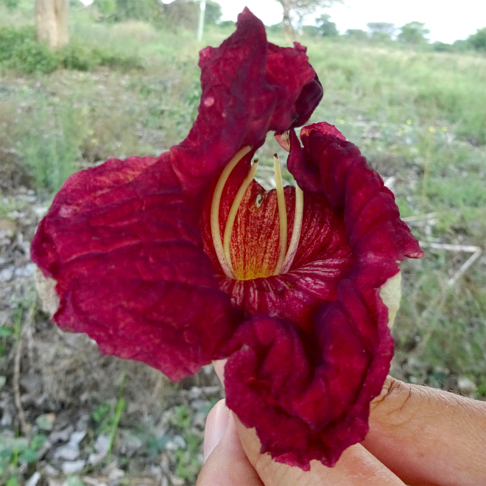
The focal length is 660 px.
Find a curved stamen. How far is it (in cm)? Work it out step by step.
Location: (216, 210)
Endpoints: (225, 274), (238, 150)
Apparent span = √((238 - 225)² + (274 - 150)²) = 125 px
True span ≈ 3.4 cm
Depth = focal length × true span / apparent span = 660 × 3.4 / 125 = 18.0 cm
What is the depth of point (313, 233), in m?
0.19
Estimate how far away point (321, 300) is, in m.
0.17
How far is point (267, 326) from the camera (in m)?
0.15
